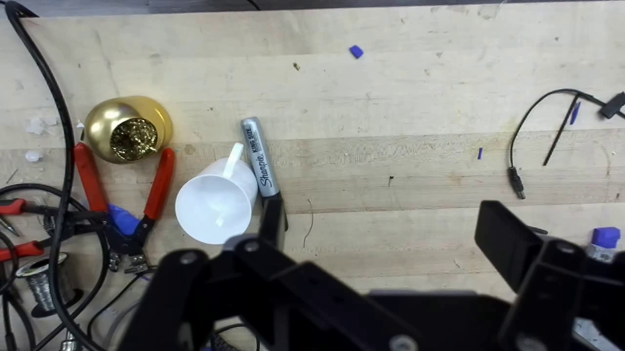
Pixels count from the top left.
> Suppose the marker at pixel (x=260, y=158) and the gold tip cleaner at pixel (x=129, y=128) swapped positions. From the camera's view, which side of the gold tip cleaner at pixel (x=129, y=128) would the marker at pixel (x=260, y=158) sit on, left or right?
left
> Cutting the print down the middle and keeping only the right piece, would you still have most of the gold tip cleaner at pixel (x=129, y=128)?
no
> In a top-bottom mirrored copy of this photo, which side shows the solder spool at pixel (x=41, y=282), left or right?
left
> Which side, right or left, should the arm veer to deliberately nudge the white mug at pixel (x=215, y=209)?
left
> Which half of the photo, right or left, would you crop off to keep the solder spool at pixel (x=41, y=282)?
right
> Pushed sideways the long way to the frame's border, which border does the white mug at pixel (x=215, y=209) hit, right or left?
right
